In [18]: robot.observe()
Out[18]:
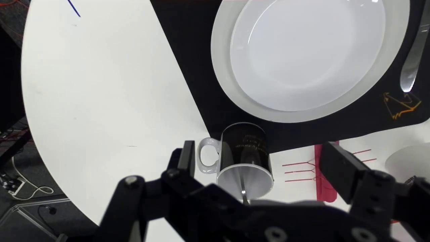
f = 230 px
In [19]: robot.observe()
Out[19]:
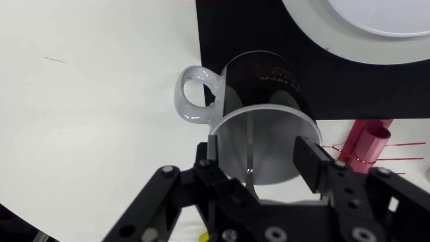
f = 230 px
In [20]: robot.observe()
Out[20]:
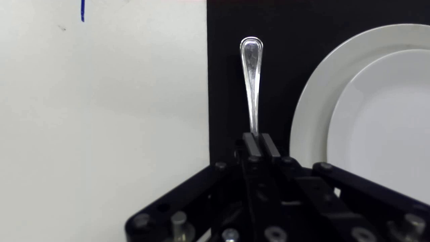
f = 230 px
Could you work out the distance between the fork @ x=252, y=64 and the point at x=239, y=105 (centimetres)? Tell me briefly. Around 3.5 cm.
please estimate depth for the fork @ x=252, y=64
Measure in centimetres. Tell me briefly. Approximately 18.6 cm.
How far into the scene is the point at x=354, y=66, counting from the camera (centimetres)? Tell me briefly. Around 19.2 cm.
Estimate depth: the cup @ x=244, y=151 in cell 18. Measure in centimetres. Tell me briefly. The camera is 35.0 cm from the cup @ x=244, y=151 in cell 18.
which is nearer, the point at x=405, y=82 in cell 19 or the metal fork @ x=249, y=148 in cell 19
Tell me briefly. I'd say the metal fork @ x=249, y=148 in cell 19.
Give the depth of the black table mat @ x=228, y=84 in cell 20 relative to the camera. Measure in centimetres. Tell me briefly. Approximately 19.2 cm.
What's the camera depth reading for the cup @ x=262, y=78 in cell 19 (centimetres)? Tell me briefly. Roughly 18.6 cm from the viewpoint.
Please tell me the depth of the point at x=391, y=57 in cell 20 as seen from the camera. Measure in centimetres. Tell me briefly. Somewhere near 19.3 cm.
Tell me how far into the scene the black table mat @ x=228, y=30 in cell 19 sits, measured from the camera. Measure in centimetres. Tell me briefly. I'd say 22.3 cm.
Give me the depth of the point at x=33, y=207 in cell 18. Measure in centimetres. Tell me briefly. Estimated at 208.6 cm.
